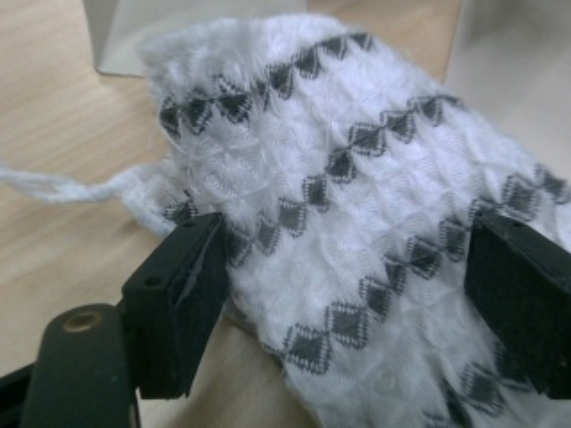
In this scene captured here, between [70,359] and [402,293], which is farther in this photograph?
[402,293]

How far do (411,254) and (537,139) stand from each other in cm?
11.0

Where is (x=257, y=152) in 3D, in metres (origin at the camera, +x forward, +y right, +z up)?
(0.104, -0.007, 0.016)

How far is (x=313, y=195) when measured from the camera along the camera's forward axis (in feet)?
0.32

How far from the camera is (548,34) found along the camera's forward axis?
0.634 ft

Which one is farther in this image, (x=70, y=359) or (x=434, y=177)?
(x=434, y=177)

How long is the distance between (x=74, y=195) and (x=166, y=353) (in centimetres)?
8.3

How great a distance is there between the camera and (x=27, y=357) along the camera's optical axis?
0.11m

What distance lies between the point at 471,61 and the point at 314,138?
12.3cm

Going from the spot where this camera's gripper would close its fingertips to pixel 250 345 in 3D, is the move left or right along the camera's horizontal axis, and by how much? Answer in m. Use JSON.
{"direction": "left", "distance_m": 0.025}

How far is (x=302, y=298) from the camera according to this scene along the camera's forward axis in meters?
0.09

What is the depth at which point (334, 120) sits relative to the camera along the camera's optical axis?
101 millimetres

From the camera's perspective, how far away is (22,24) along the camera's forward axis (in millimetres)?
165

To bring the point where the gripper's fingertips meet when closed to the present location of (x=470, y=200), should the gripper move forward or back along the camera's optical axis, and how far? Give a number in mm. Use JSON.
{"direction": "back", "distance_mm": 20}

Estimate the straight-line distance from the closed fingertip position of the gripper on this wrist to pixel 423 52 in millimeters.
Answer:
117

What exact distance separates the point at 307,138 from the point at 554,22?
0.619 feet

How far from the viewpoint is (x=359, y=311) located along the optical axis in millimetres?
89

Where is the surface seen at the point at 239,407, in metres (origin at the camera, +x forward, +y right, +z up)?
(0.104, -0.012, -0.052)

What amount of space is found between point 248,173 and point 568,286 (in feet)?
0.24

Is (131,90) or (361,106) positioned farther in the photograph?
(131,90)

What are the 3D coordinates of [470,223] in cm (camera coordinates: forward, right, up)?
(9.2, 4.5, -0.2)

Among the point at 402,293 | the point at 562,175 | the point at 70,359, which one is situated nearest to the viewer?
the point at 70,359

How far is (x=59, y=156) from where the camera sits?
5.40 inches

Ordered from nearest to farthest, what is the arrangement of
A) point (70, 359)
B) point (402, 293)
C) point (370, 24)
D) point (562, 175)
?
point (70, 359), point (402, 293), point (562, 175), point (370, 24)

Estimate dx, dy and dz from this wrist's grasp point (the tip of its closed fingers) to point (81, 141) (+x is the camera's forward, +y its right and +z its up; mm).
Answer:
(28, -88, 33)

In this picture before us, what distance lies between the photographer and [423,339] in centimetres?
8.9

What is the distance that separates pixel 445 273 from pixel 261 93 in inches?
2.69
